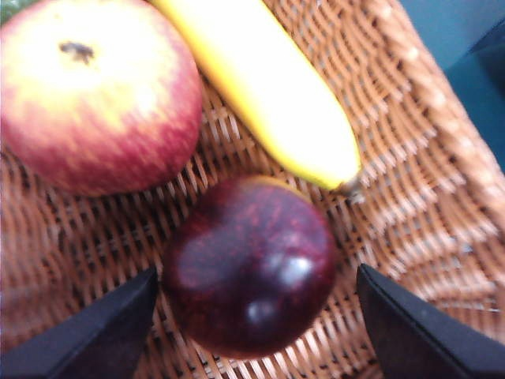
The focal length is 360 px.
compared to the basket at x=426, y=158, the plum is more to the left in this shot.
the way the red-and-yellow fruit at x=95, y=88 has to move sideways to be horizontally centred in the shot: right.
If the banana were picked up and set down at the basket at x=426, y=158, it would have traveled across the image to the right.
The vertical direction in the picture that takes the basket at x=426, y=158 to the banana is up.
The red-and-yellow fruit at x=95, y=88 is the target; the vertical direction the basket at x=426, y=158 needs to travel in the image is up.
